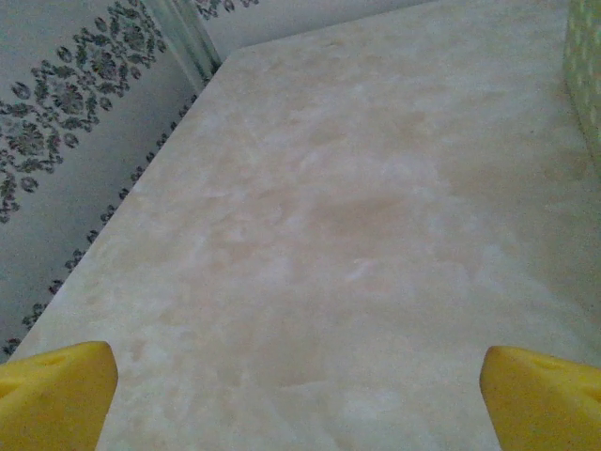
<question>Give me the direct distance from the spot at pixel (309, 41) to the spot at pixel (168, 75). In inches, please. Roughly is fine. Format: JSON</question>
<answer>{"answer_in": 7}</answer>
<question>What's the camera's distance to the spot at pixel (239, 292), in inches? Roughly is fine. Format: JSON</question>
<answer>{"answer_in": 8}</answer>
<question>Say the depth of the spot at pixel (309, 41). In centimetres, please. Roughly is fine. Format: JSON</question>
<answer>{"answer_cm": 40}</answer>
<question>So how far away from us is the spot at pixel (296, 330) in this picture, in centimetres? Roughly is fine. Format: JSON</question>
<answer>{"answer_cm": 18}</answer>
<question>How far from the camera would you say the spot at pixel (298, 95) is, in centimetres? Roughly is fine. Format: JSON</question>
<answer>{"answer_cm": 33}</answer>
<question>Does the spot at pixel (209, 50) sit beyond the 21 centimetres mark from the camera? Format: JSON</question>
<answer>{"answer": true}</answer>
